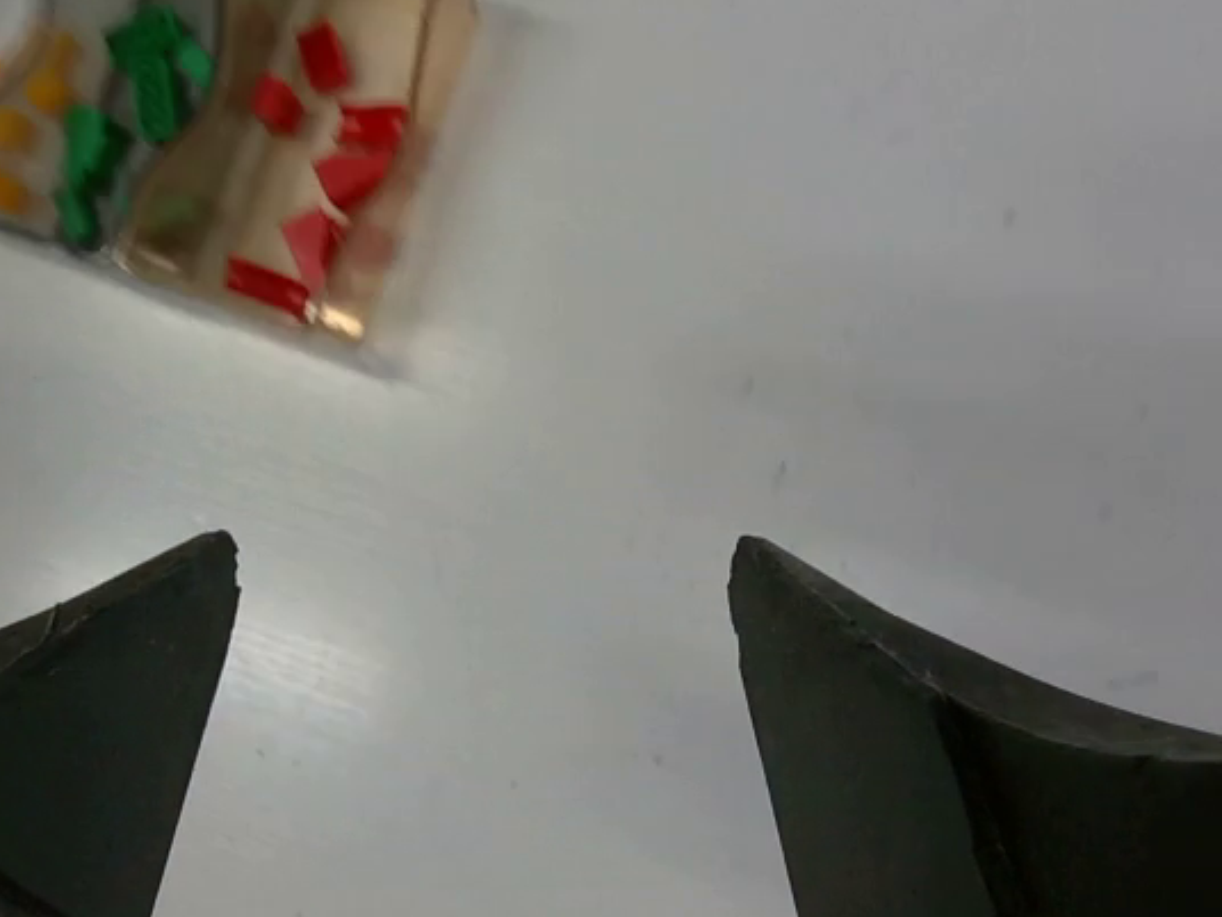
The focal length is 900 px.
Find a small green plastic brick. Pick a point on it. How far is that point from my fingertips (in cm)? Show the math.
Where the fingertips would meet: pixel (478, 558), depth ~ 14.9 cm
Small green plastic brick: pixel (78, 224), depth ~ 38.0 cm
Ahead = object depth - fingertip depth = 38.0 - 14.9 = 23.1 cm
Right of the fingertips ~ -18.0 cm
Down from the fingertips ~ -11.3 cm
Total distance = sqrt(ahead**2 + right**2 + down**2) = sqrt(23.1**2 + (-18.0)**2 + (-11.3)**2) = 31.4 cm
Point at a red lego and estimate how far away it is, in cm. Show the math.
Pixel: (322, 53)
Opposite edges: (313, 26), (334, 91)
Apparent span = sqrt((334 - 313)**2 + (91 - 26)**2) = 68 px
Physical span ~ 2.7 cm
Distance from the camera = focal length * physical span / apparent span = 900 * 2.7 / 68 = 35.7 cm
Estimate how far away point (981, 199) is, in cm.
34.7
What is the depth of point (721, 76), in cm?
36.1
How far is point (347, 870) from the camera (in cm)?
36.6
